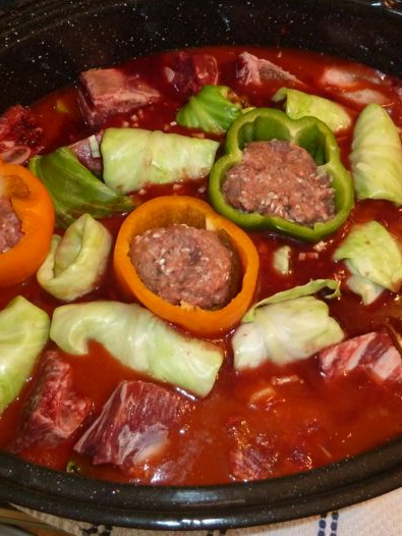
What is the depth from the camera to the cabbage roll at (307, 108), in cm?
43.3
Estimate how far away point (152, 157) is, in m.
0.392
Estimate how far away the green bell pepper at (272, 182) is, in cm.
41.8
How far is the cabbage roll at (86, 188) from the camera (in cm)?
40.3
